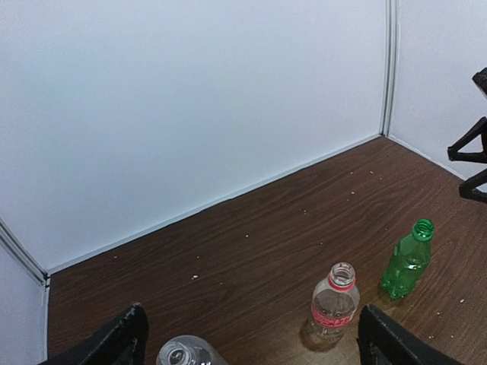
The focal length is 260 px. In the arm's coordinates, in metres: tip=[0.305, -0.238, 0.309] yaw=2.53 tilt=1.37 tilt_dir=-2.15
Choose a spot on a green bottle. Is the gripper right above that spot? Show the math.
Green bottle: pixel (409, 261)
Going straight down, the gripper lands: below the image
Error right in the image ≈ 0.201 m
Error up in the image ≈ 0.147 m
Image right, in the arm's axes = (cos(yaw), sin(yaw)) = (cos(2.53), sin(2.53)) = (-0.819, 0.574)
Image up, in the arm's axes = (-sin(yaw), cos(yaw)) = (-0.574, -0.819)
Move = error right · image right + error up · image up = 0.201 · (-0.819, 0.574) + 0.147 · (-0.574, -0.819) = (-0.249, -0.005) m
Goal = tip + move = (0.305, -0.238) + (-0.249, -0.005) = (0.056, -0.243) m
Distance to move = √((-0.249)² + (-0.005)²) = 0.249 m
Lined up (within 0.02 m)? 0.249 ≥ 0.02, so no
